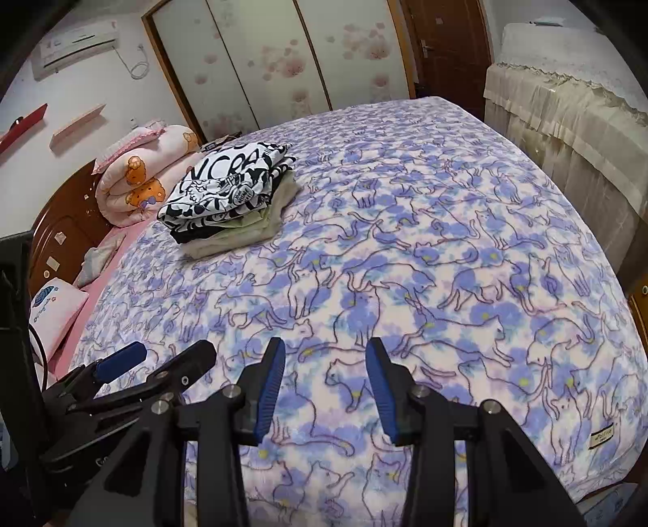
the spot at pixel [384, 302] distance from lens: 35.8cm.
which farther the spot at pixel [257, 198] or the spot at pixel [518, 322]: The spot at pixel [257, 198].
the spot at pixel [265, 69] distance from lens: 148.1cm.
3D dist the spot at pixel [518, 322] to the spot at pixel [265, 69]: 231.2cm.
